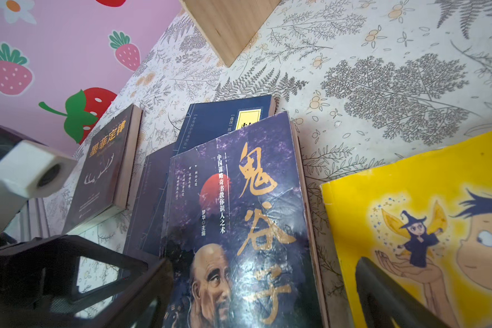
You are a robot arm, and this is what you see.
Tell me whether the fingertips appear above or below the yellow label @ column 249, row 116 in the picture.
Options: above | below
below
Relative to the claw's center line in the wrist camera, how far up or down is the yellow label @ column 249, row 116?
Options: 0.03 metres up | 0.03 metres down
0.03 metres up
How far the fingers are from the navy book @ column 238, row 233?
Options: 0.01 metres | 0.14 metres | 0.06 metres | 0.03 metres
0.06 metres
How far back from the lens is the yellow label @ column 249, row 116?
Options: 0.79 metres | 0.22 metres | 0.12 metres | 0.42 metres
0.22 metres
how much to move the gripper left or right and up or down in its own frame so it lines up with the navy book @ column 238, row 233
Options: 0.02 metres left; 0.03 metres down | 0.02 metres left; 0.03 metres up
0.02 metres left; 0.03 metres down
